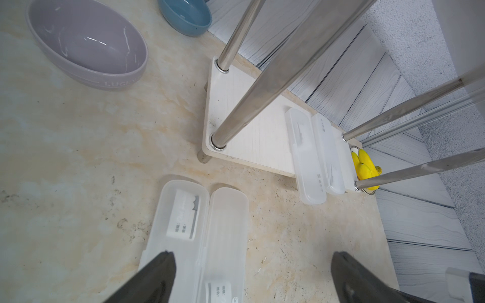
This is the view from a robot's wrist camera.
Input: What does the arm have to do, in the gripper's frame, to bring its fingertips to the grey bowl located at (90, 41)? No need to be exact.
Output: left 9 in; up 5 in; forward 9 in
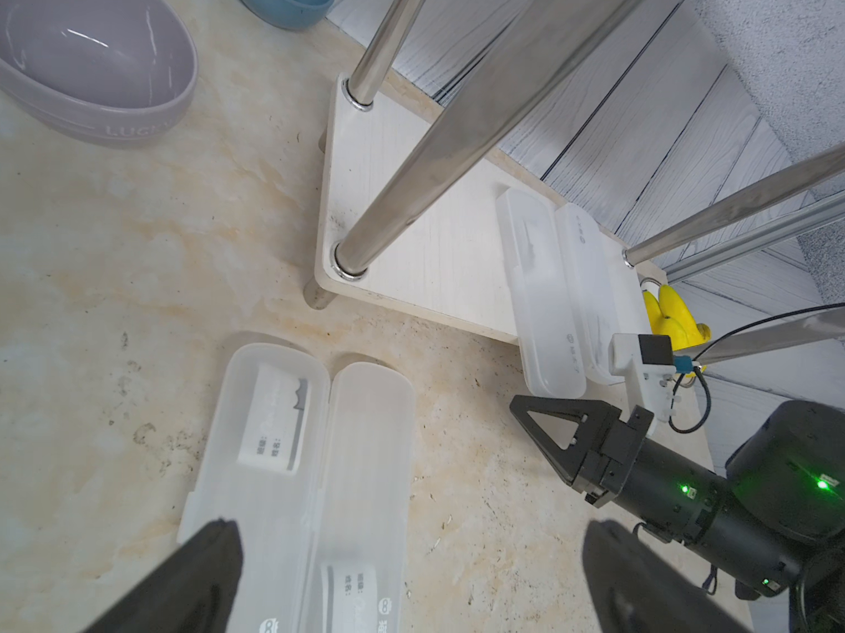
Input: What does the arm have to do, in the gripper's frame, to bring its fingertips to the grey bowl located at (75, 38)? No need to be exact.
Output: left 9 in; up 5 in; forward 9 in
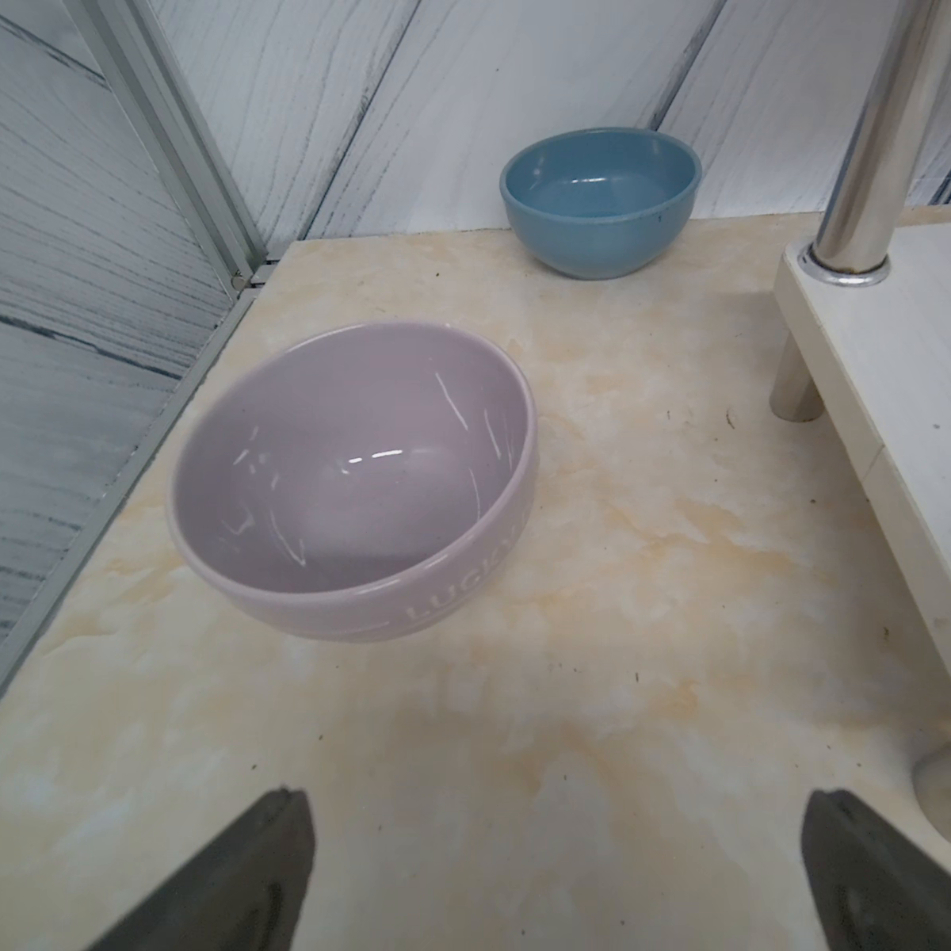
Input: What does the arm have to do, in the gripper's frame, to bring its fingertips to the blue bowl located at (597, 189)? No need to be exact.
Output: right 2 in; up 4 in; forward 13 in
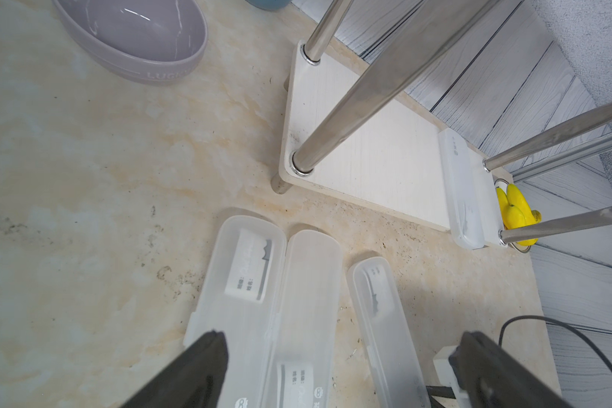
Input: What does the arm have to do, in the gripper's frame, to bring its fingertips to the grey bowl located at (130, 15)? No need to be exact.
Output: left 8 in; up 5 in; forward 10 in
